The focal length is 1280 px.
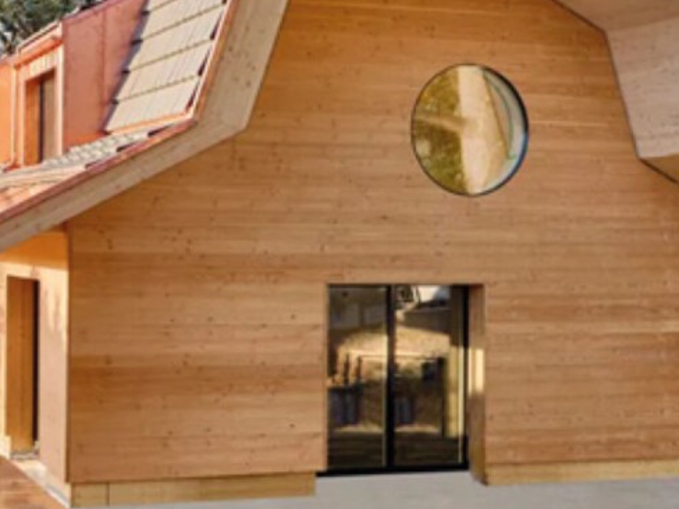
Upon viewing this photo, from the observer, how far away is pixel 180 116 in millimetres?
10763

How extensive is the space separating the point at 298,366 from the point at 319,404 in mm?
416

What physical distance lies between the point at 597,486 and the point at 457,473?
139cm

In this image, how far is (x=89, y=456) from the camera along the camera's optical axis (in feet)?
37.5

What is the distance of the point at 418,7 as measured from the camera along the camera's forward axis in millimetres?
12732

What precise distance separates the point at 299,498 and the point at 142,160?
3.99 m

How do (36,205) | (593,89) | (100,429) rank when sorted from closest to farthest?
1. (36,205)
2. (100,429)
3. (593,89)

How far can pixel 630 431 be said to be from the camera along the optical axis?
1395 centimetres

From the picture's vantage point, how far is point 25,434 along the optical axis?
13767 mm

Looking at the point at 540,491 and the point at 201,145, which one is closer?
the point at 201,145

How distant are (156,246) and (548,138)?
14.2ft

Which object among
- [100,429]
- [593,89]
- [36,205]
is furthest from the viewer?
[593,89]

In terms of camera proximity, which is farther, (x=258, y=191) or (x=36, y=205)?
(x=258, y=191)

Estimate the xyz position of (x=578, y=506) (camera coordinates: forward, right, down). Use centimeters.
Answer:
(1280, 221, 237)

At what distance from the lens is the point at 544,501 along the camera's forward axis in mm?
12969

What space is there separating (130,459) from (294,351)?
185 centimetres

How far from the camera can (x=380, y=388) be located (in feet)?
44.6

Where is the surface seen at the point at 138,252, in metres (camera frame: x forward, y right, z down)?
(11.53, -1.82, -0.01)

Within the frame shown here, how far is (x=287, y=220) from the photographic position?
40.0ft

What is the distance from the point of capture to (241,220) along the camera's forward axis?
39.3ft

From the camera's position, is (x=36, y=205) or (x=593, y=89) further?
(x=593, y=89)

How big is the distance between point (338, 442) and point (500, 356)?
1851 mm

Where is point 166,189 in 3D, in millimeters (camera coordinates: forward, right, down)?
(11610, -1580, -587)
